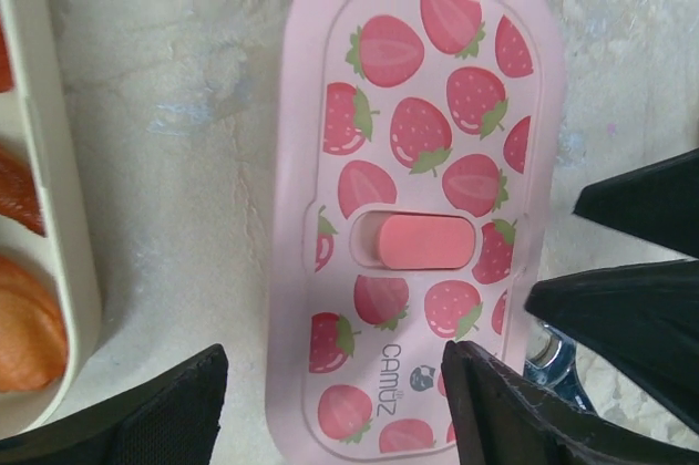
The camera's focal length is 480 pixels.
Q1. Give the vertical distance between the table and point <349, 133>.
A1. 0.051 m

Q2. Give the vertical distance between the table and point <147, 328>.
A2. 0.000 m

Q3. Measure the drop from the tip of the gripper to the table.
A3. 0.068 m

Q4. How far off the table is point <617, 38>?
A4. 0.000 m

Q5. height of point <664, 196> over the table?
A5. 0.062 m

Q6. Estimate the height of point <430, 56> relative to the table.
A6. 0.050 m

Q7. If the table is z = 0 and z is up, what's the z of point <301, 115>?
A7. 0.051 m

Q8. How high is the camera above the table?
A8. 0.205 m

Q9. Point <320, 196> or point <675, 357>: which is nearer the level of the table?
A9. point <320, 196>

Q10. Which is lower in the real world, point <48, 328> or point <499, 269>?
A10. point <48, 328>

